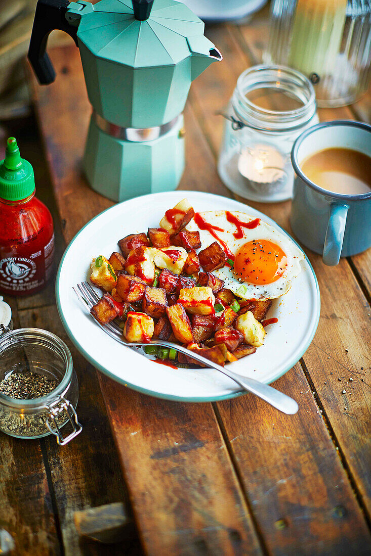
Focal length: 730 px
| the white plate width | 20.4 centimeters. |
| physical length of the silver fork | 19.2 centimeters. |
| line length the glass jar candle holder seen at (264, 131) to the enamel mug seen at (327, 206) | 10.3 centimeters. |
